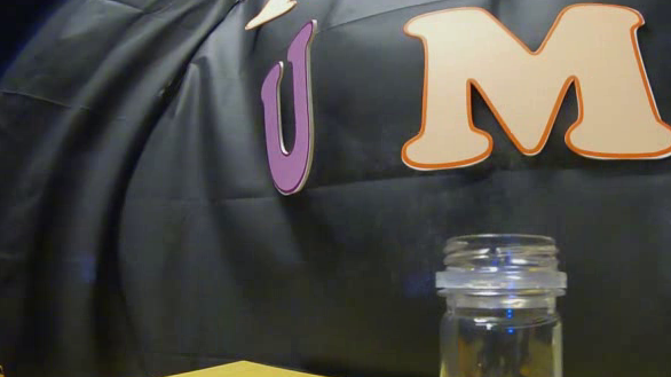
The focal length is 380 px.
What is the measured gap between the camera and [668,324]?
0.862 ft

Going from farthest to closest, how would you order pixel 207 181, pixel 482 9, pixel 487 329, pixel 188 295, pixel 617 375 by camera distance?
pixel 207 181
pixel 188 295
pixel 482 9
pixel 617 375
pixel 487 329

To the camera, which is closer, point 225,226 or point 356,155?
point 356,155

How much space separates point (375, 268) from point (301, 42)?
420mm

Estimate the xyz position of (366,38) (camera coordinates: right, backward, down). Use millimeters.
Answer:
(27, -636, -315)

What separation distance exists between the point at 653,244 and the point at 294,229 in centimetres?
54.1

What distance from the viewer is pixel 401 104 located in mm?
540

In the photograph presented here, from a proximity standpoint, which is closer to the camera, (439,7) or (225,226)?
(439,7)

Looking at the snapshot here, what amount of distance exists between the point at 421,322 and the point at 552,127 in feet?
1.147

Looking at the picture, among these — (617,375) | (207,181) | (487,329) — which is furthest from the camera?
(207,181)

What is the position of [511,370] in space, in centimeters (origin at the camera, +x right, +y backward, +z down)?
(4.7, -8.2, 5.9)

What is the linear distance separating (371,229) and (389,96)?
0.764 feet

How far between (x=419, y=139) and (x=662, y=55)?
382mm

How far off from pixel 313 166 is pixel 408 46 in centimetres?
27.0

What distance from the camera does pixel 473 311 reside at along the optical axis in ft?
0.302

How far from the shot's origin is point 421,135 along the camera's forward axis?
1.654 feet

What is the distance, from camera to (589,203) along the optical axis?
35.7cm

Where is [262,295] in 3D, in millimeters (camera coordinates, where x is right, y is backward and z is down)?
(-139, -627, 200)

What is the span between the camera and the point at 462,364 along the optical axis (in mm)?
91

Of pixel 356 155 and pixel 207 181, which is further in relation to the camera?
pixel 207 181

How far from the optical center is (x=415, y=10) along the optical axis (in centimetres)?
60.0

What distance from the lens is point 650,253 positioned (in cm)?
29.7

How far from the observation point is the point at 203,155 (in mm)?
835
